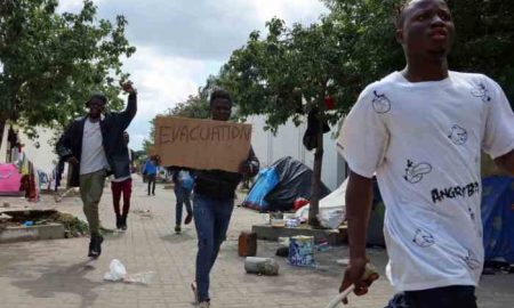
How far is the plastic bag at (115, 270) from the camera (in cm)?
737.5
